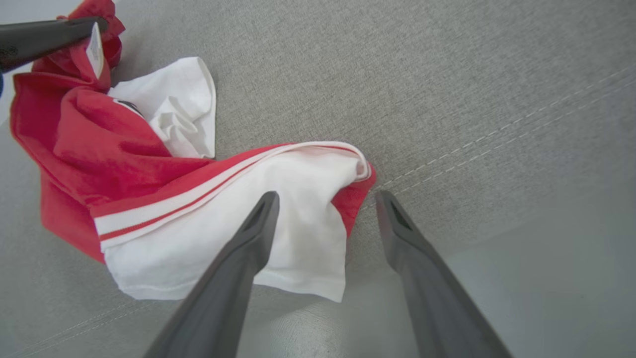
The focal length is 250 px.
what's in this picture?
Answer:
a crumpled red and white piece of clothing lying on a grey padded surface, with dark gripper fingers reaching in from the edges.
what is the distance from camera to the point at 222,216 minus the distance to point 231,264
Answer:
1.9 inches.
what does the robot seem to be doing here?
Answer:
handling or folding a garment
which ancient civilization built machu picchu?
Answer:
the inca built machu picchu in the 15th century.
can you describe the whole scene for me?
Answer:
a red and white garment lies bunched up on a grey fabric surface with stitched seams. two dark gripper fingers point in from the bottom, and another dark tool at the upper left is touching or holding the red part of the cloth.
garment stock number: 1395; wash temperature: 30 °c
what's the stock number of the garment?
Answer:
1395
